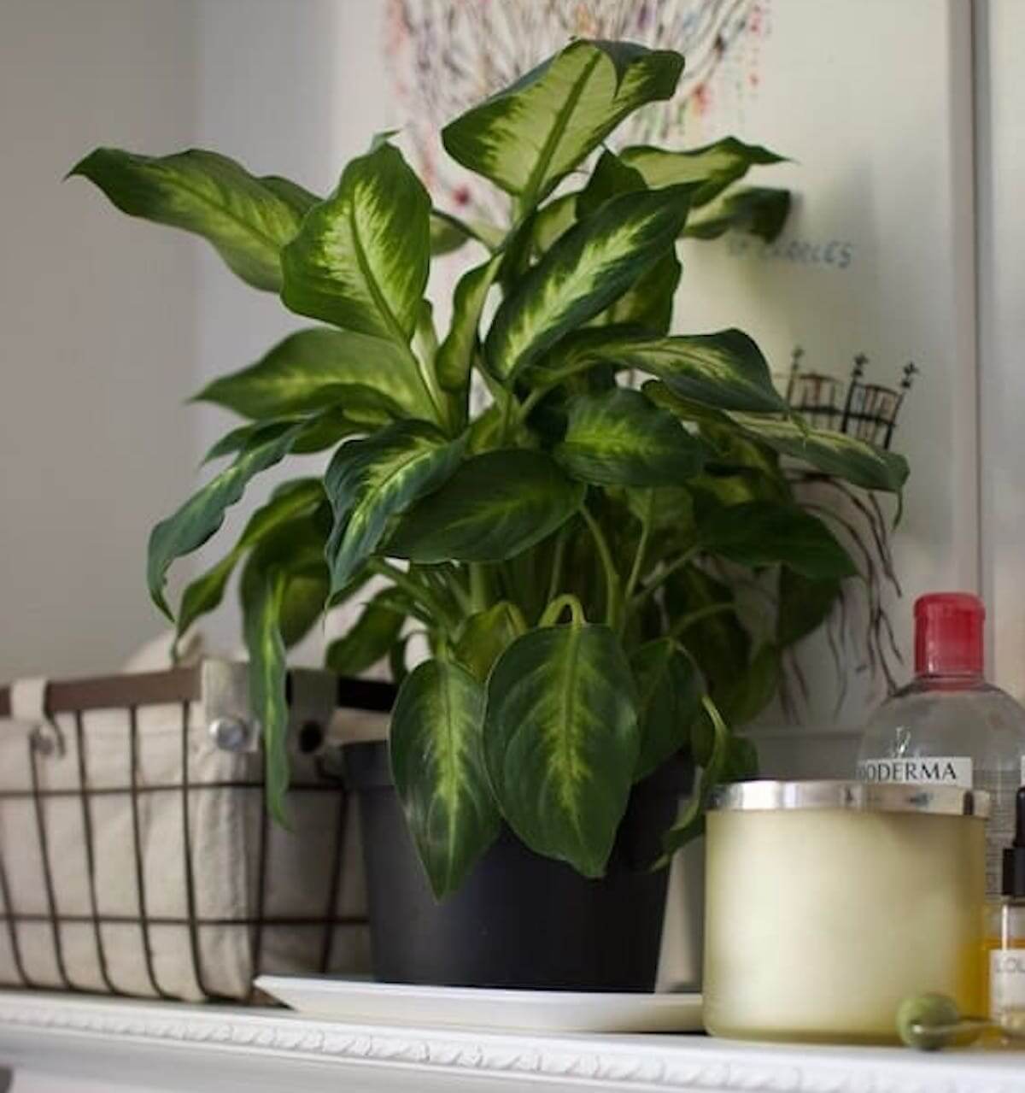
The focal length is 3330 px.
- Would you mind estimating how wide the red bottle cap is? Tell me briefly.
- Somewhere near 0.03 m.
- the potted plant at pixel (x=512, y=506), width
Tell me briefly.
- 0.34 m
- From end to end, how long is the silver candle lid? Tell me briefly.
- I'd guess 0.10 m.
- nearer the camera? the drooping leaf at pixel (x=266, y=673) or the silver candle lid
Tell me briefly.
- Looks like the silver candle lid.
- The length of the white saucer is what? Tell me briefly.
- Somewhere around 0.17 m.
